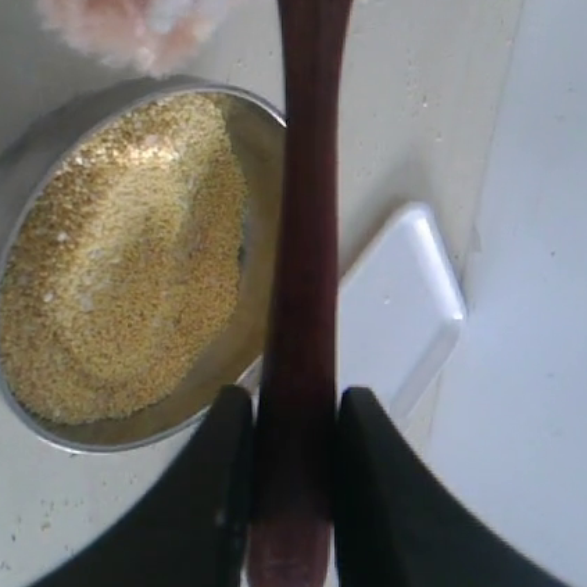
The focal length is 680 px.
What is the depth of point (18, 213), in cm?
18.9
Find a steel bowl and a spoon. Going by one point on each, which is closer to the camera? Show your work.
Steel bowl: at (28, 165), depth: about 19.7 cm
Spoon: at (290, 533), depth: about 10.4 cm
Depths: 10.4 < 19.7
Closer to the camera: spoon
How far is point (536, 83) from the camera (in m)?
0.459
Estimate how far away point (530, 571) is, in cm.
6.8
